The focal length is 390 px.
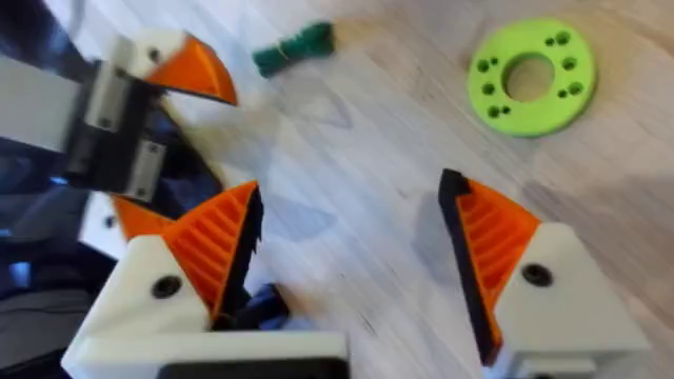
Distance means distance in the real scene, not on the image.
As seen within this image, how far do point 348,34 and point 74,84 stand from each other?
25.6 centimetres

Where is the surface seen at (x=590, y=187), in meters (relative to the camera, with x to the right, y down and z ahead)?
(0.196, 0.003, 0.303)

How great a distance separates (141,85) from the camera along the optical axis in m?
0.306

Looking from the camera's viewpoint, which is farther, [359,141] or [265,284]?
[265,284]

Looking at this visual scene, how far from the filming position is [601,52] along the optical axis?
0.984ft

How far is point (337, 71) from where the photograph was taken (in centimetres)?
41.9

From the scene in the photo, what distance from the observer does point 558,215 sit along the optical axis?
31.4cm

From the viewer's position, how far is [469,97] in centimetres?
34.9

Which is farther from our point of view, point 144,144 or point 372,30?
point 372,30

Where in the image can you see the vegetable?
(295, 47)

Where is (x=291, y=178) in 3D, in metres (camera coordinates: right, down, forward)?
(-0.059, -0.007, 0.451)

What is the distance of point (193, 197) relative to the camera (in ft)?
1.722

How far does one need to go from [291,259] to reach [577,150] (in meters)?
0.309

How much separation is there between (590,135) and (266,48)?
1.086 feet

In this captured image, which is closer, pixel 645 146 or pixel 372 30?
pixel 645 146

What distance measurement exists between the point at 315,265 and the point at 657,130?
12.99 inches

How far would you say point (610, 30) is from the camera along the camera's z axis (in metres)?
0.297

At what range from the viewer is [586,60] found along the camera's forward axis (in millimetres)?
290
